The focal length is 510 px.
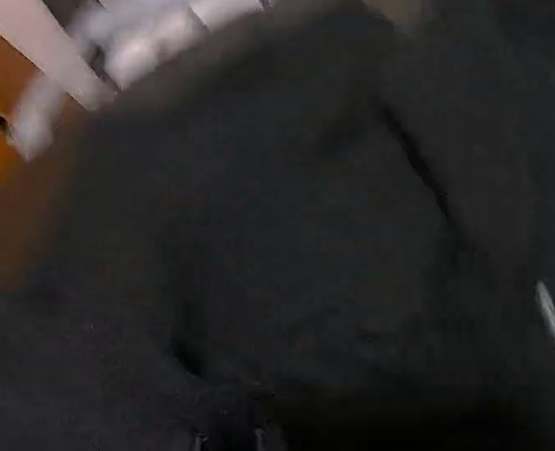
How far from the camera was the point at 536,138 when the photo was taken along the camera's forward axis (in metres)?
0.190

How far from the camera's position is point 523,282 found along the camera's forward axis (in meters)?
0.160

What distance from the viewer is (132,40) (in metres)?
0.863

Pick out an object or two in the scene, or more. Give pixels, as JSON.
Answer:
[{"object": "black fleecy garment", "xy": [317, 236]}]

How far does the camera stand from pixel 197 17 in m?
0.776

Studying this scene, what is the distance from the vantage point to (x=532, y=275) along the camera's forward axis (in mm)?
160
